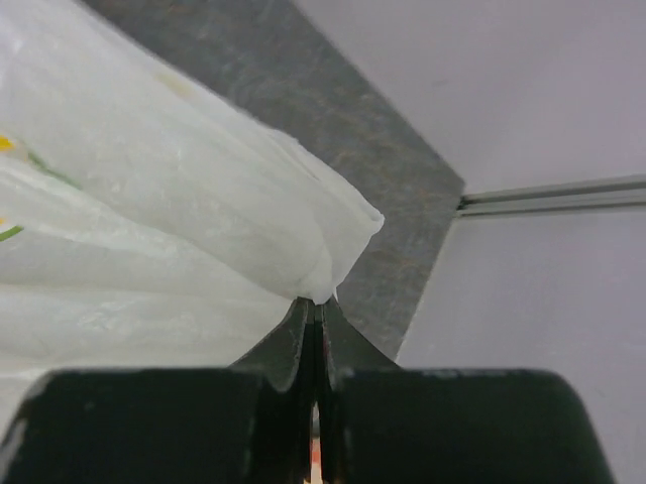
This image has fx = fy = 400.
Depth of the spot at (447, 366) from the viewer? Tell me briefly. 50.3 cm.
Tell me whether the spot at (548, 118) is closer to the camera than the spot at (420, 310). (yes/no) yes
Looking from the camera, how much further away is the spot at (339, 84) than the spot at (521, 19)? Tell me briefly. By about 12.1 cm.
